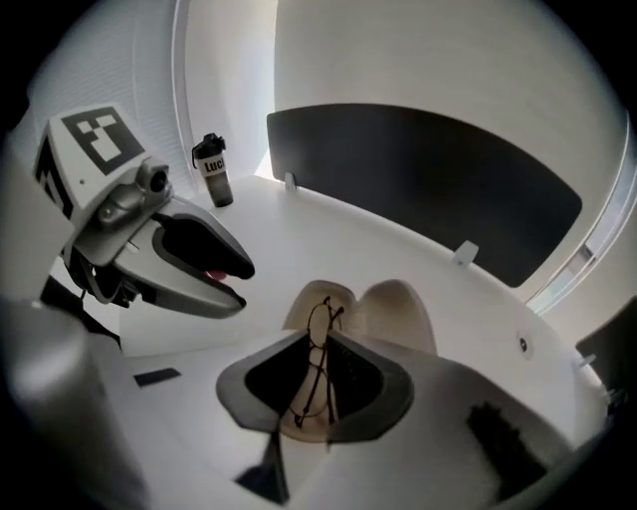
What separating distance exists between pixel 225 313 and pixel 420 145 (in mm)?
357

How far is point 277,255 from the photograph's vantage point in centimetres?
27.2

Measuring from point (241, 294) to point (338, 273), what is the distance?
0.159 metres

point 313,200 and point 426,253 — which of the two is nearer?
point 426,253

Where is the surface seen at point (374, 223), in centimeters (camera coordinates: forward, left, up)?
(34.9, -13.1, 7.4)

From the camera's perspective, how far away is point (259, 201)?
0.435 m

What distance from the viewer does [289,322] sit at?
0.598 ft

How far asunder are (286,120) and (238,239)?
369mm

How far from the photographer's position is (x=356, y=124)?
9.80 inches

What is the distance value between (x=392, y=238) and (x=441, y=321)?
0.190 meters

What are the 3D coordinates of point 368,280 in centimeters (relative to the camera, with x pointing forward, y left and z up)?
(23.4, -7.7, -4.2)

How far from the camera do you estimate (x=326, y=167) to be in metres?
0.362

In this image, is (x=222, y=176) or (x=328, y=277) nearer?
(x=328, y=277)

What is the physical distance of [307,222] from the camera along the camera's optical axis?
1.145 feet

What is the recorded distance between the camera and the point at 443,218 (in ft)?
0.796

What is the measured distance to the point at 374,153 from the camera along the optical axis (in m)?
0.266

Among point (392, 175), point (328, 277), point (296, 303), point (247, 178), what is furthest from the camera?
point (247, 178)

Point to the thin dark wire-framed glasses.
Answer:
[319, 360]
